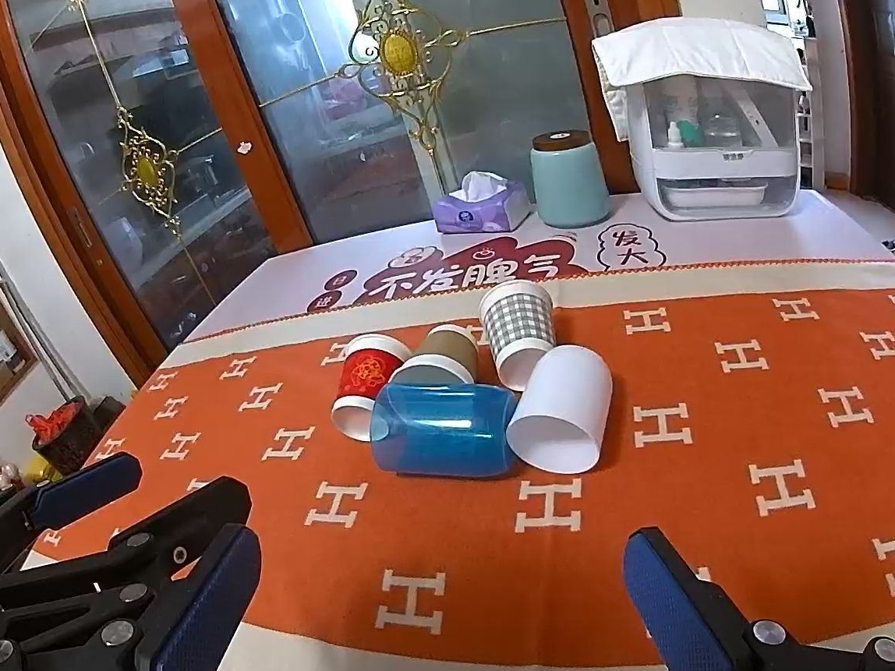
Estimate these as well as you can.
Suppose the red paper cup at (375, 357) gets carried past the white cup at (557, 427) to its far side. Would it go left or right across the image?
Right
To guide a person at the camera from the red paper cup at (375, 357) to the white cup at (557, 427), do I say go left or right?
Right
